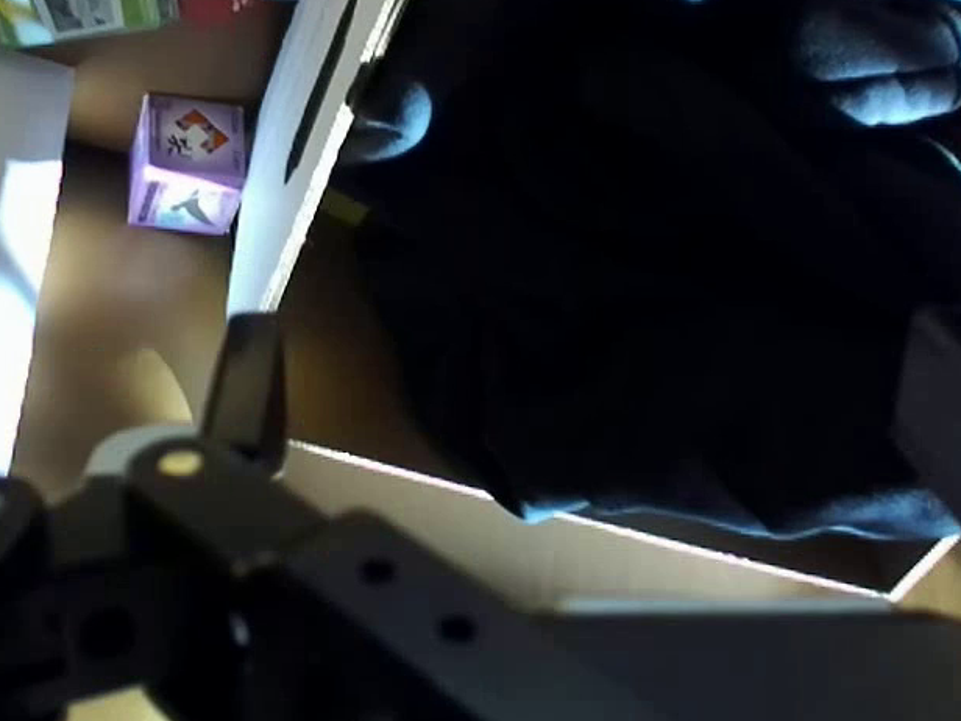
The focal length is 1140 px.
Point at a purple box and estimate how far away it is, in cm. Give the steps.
Location: (187, 155)
Edges: (180, 230), (196, 100)
Apparent span = sqrt((196 - 180)^2 + (230 - 100)^2) = 131 px
Physical span: about 8.2 cm
Depth = focal length * physical span / apparent span = 1140 * 8.2 / 131 = 71.4 cm
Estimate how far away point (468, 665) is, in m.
0.081
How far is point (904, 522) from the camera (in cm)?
44.5
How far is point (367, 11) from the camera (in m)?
0.449
